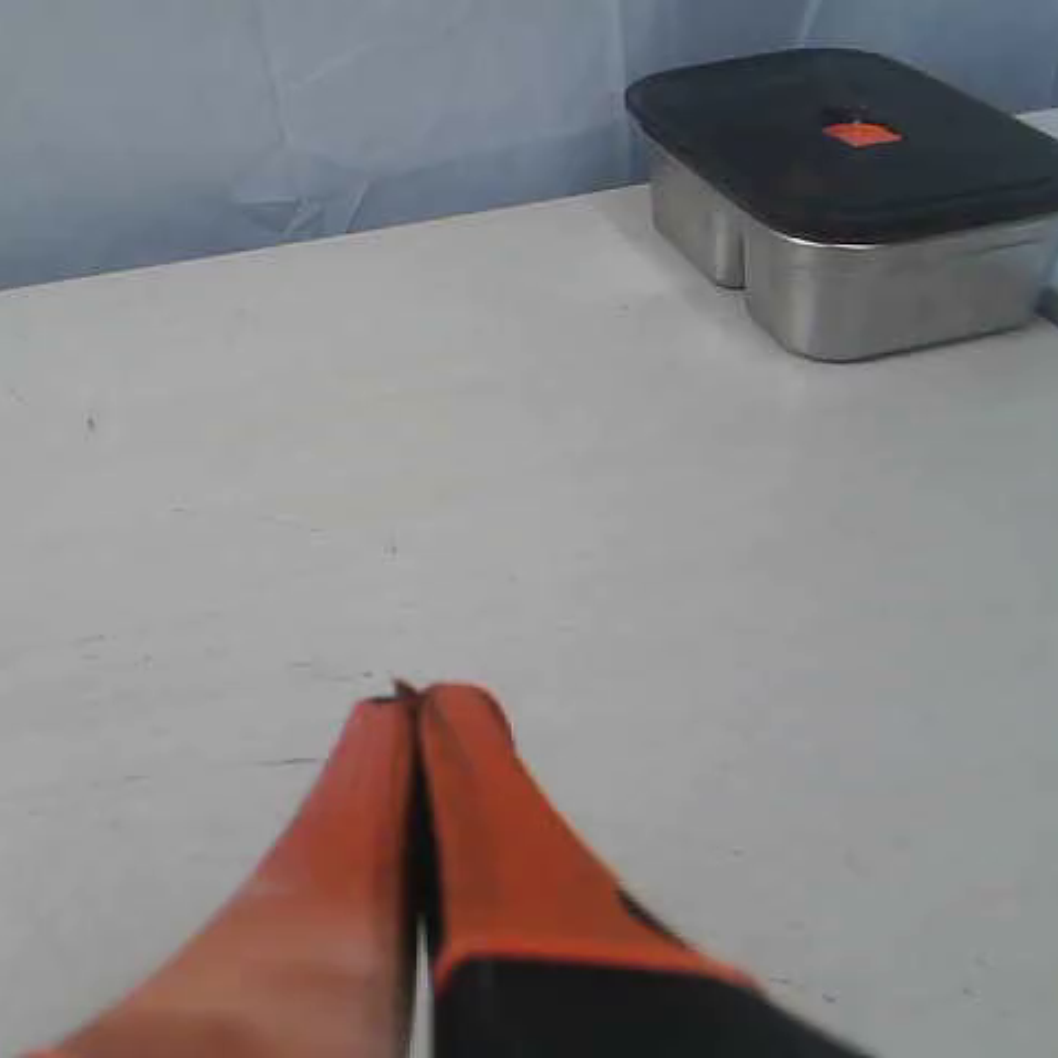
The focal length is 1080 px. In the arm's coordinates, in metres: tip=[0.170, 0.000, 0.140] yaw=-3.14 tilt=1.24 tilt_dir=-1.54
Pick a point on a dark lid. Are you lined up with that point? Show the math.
Dark lid: pixel (856, 195)
Spot straight below the gripper: below the image
Gap right in the image ≈ 0.180 m
Gap up in the image ≈ 0.365 m
Image right, in the arm's axes = (cos(yaw), sin(yaw)) = (cos(-3.14), sin(-3.14)) = (-1.000, -0.002)
Image up, in the arm's axes = (-sin(yaw), cos(yaw)) = (0.002, -1.000)
Move = gap right * image right + gap up * image up = 0.180 * (-1.000, -0.002) + 0.365 * (0.002, -1.000) = (-0.179, -0.365) m
Goal = tip + move = (0.170, 0.000) + (-0.179, -0.365) = (-0.009, -0.365) m
Length of the move = sqrt((-0.179)^2 + (-0.365)^2) = 0.407 m
Lined up (within 0.02 m)? 0.407 >= 0.02, so no
